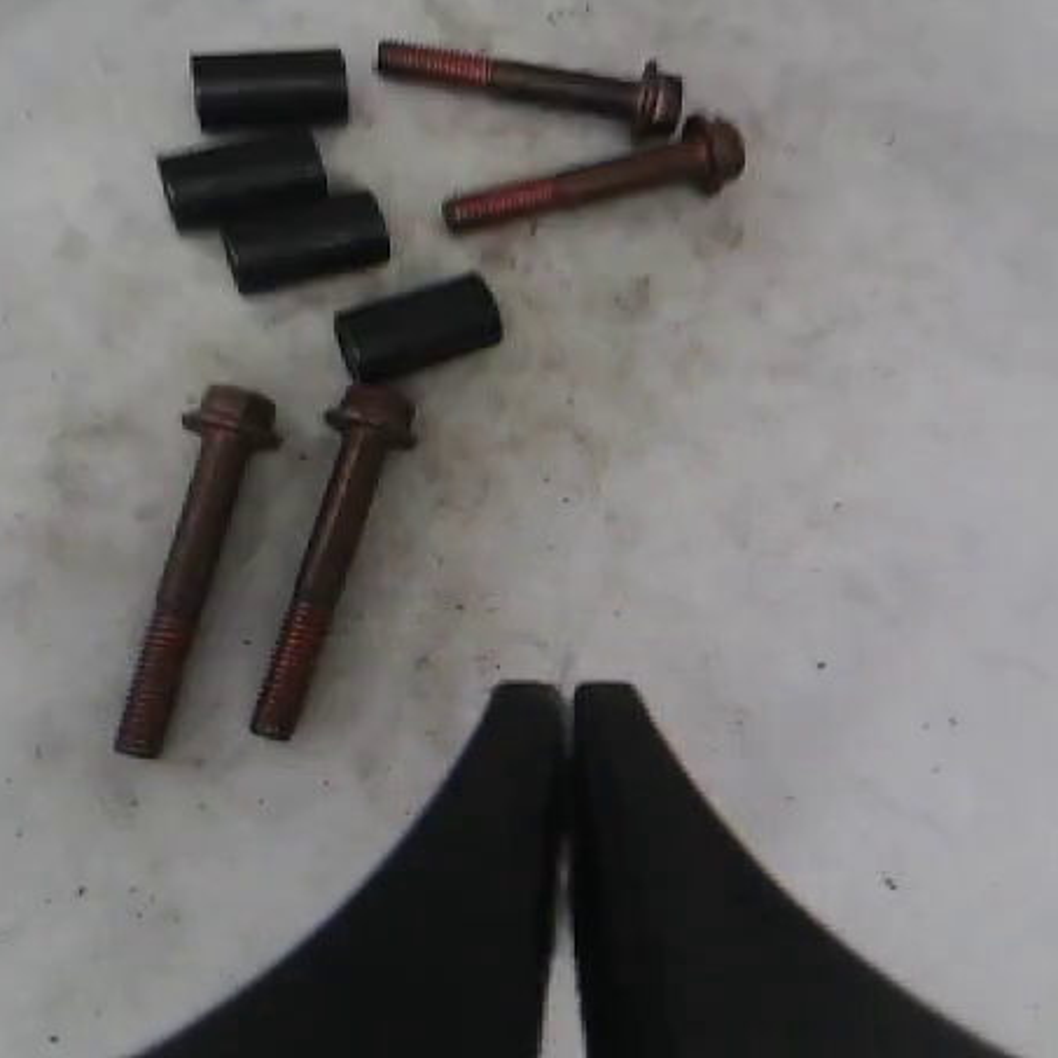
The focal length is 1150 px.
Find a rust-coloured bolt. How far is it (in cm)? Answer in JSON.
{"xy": [234, 421], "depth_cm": 22.8}
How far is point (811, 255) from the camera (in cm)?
28.6
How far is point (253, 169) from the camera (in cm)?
24.9
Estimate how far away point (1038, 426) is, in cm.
28.2
